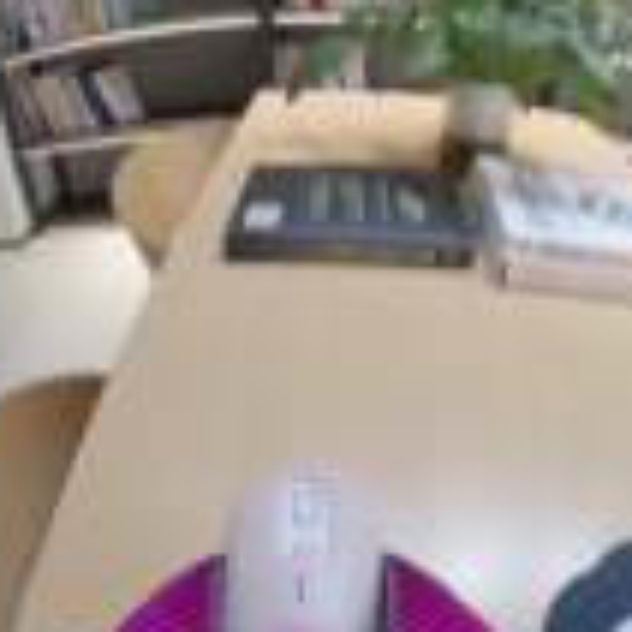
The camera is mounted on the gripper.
### I'd like the distance from the camera to pixel (122, 378). (in cm) Return JSON.
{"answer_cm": 40.1}

### I'd like the distance from the camera to pixel (366, 265). (in cm) Return JSON.
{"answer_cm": 51.3}

### I'd like the distance from the camera to pixel (545, 295). (in cm) Return JSON.
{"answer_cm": 48.5}

### I'd like the distance from the camera to pixel (456, 390). (in cm) Return JSON.
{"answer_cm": 38.7}

### I'd like the distance from the camera to pixel (134, 134). (in cm) Return JSON.
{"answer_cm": 185.8}

### I'd like the distance from the camera to pixel (56, 56). (in cm) Return JSON.
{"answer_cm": 189.5}

